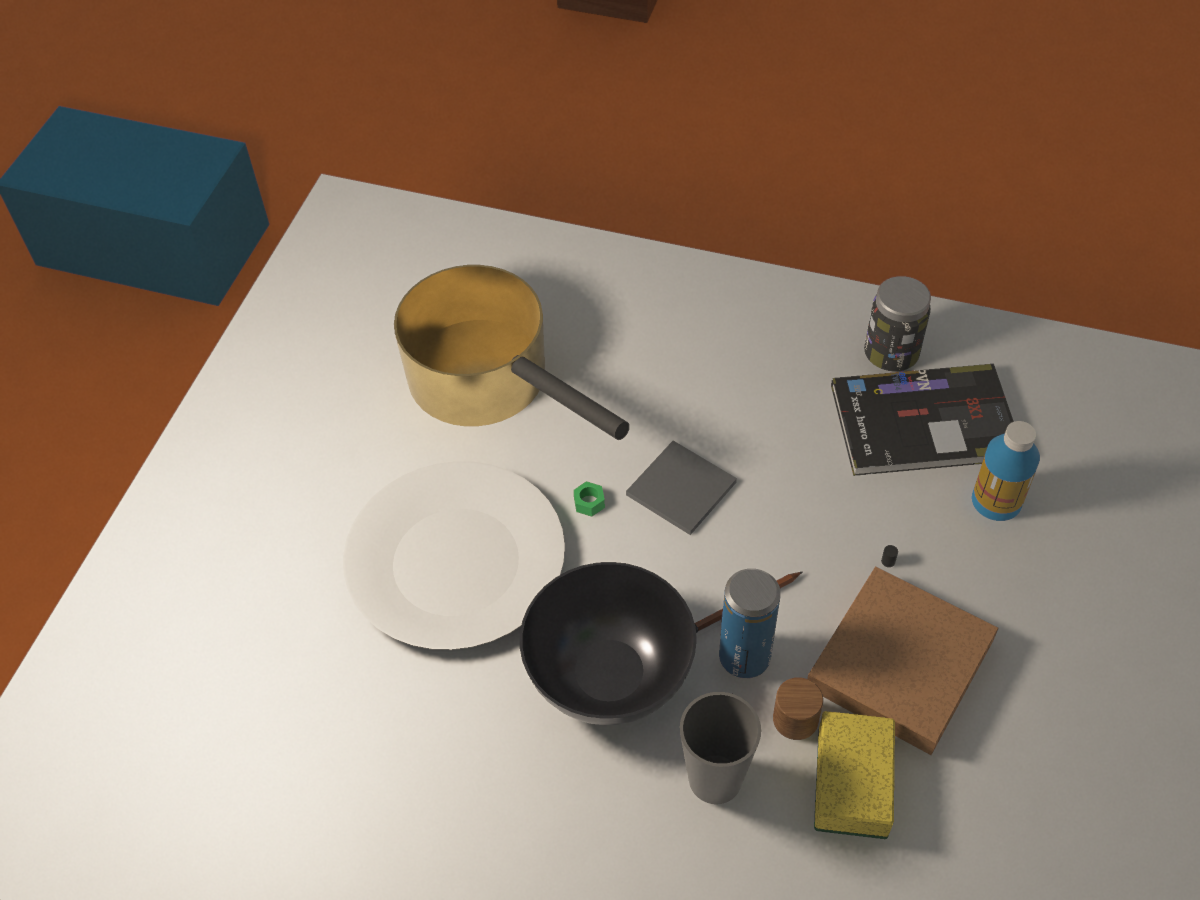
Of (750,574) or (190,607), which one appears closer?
(750,574)

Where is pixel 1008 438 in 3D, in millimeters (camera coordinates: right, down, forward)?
(421, -12, 1440)

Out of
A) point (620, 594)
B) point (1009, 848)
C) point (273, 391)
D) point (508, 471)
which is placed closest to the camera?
point (1009, 848)

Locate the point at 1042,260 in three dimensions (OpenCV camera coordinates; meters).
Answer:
(0.919, -0.393, 2.902)

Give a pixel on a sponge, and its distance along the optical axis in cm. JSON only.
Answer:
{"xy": [855, 775], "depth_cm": 131.3}

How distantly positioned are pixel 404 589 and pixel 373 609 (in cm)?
4.6

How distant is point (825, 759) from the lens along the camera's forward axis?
132.3 centimetres

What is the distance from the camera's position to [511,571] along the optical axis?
1.50 meters

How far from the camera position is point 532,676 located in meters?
1.35

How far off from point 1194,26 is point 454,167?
5.917 feet

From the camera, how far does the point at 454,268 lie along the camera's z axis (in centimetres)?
164.1

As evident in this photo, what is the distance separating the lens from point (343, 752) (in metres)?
1.38

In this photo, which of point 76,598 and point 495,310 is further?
point 495,310

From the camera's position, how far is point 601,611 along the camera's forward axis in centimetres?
144.8

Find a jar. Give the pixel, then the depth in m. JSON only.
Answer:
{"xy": [898, 323], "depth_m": 1.584}

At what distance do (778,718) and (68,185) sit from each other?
2019 millimetres

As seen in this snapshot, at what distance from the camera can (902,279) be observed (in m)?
1.60

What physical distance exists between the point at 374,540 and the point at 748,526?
40.7cm

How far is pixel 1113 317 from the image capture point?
280.4cm
